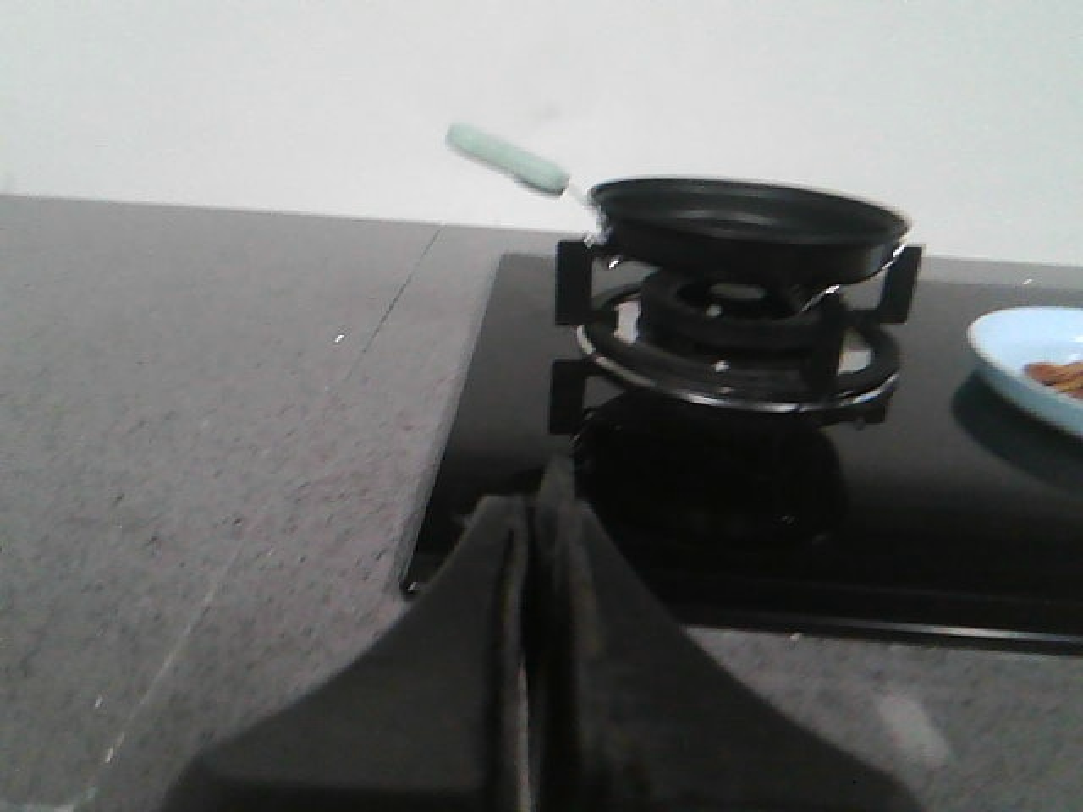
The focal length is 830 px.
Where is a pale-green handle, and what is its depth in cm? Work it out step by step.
Position in the image: (538, 173)
Edge pixels: (449, 128), (566, 186)
Size in pixels = √((566 − 449)² + (186 − 128)²) = 131 px
True size ≈ 6.4 cm
Distance = focal length × true size ÷ size in pixels = 830 × 6.4 ÷ 131 = 40.5 cm
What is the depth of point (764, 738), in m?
0.064
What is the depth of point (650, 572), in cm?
28.6
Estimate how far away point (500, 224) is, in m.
0.741
